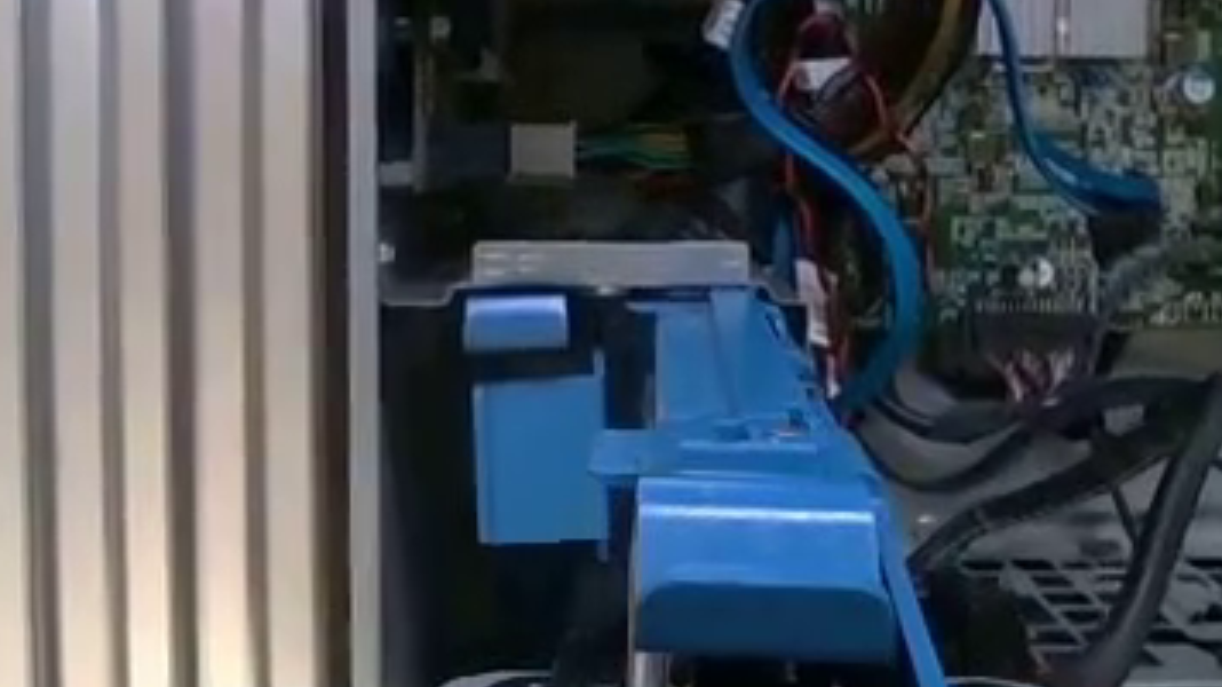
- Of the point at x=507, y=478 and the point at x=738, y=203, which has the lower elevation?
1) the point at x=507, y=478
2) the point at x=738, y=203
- 2
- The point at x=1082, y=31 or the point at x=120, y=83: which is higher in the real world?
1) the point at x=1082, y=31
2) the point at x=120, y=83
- 1
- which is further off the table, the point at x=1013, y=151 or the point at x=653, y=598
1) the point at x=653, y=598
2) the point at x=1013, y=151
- 1
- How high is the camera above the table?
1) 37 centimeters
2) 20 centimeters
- 1
